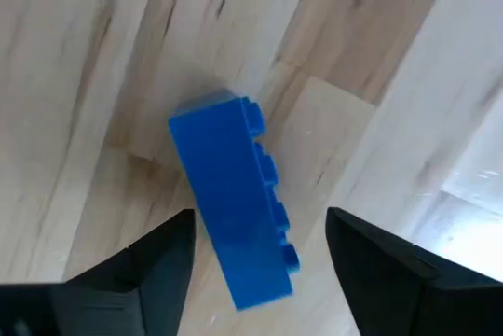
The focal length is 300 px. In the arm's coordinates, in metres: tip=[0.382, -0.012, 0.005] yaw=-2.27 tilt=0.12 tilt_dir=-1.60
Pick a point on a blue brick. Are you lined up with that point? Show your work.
Blue brick: pixel (232, 200)
Where the gripper would land: (264, 219)
Gap right in the image ≈ -0.013 m
Gap up in the image ≈ 0.012 m
Image right, in the arm's axes = (cos(yaw), sin(yaw)) = (cos(-2.27), sin(-2.27)) = (-0.644, -0.765)
Image up, in the arm's axes = (-sin(yaw), cos(yaw)) = (0.765, -0.644)
Move = gap right · image right + gap up · image up = -0.013 · (-0.644, -0.765) + 0.012 · (0.765, -0.644) = (0.018, 0.002) m
New position = tip + move = (0.382, -0.012) + (0.018, 0.002) = (0.400, -0.010) m
Length of the move = √(0.018² + 0.002²) = 0.018 m
Lined up (within 0.02 m)? 0.018 < 0.02, so yes
